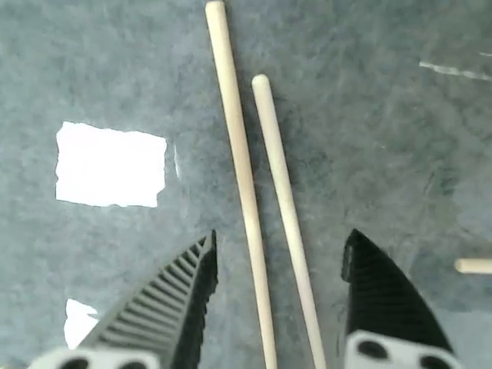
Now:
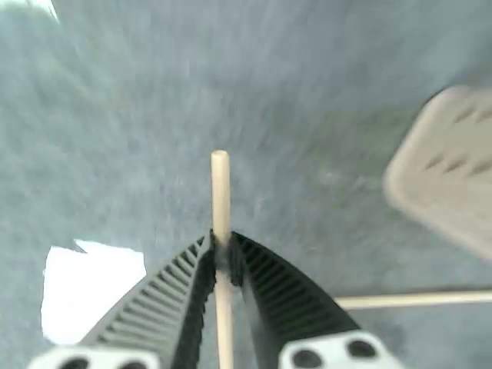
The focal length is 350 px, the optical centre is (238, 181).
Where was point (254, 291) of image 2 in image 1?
on the gripper
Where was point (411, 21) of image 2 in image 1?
out of view
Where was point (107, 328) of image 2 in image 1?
on the gripper
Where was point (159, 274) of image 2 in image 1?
on the gripper
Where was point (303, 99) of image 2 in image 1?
out of view
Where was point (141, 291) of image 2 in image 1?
on the gripper
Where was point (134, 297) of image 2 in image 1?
on the gripper
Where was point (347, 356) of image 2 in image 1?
on the gripper
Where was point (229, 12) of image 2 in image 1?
out of view
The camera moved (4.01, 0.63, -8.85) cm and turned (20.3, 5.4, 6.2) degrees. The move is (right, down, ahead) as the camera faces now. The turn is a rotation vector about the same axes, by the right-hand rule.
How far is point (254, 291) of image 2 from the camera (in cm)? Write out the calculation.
Same point in image 1: it moves with the camera, so can't triangulate
Depth by eye: about 9.8 cm
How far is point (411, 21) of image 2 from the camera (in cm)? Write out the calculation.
Same point in image 1: out of view, so can't triangulate
Depth by eye: about 19.1 cm
